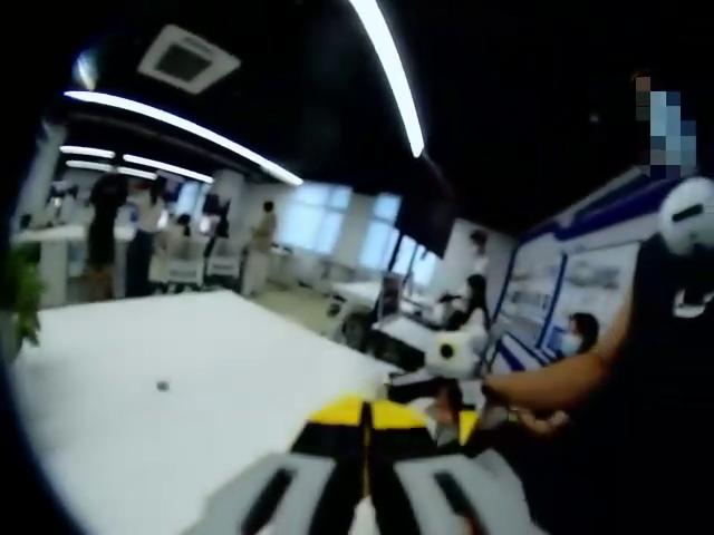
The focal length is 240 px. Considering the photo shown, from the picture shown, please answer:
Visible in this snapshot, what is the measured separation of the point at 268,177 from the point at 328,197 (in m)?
1.902

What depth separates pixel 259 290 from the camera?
3575 millimetres

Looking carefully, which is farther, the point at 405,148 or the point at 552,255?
the point at 405,148

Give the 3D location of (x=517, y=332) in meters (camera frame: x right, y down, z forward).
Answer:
(1.939, 0.561, 2.553)

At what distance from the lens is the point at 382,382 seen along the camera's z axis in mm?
746

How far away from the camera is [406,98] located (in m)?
1.429

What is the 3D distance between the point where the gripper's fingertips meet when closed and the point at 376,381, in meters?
0.676

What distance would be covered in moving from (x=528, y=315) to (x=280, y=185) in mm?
5584

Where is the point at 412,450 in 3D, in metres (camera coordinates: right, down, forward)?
(0.015, 0.053, 0.062)

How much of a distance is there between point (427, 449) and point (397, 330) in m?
1.001

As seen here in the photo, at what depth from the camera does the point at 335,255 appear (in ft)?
15.379

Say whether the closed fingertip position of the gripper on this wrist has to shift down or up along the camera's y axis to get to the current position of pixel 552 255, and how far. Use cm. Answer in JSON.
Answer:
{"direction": "up", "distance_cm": 45.7}

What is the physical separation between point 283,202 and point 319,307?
278.8cm

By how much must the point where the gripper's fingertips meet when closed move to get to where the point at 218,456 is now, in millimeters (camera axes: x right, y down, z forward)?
(-261, 245, 145)

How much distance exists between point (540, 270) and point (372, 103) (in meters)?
2.993

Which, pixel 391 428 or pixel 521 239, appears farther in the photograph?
pixel 521 239

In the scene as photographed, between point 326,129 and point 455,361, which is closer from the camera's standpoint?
point 455,361

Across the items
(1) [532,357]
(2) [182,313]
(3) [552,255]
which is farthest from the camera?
(3) [552,255]

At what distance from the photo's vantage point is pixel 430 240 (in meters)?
1.070

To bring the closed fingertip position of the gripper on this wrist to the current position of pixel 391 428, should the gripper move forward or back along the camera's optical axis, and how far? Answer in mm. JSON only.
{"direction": "back", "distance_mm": 45}

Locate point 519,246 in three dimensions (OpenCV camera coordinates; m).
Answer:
(2.761, -0.774, 3.563)

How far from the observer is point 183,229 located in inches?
72.88

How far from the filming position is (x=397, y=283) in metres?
1.171

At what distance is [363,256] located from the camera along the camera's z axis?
457.4cm

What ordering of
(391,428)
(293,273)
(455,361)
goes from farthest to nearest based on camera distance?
1. (293,273)
2. (455,361)
3. (391,428)

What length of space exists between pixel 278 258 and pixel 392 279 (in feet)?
12.366

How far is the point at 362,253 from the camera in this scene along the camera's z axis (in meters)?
4.578
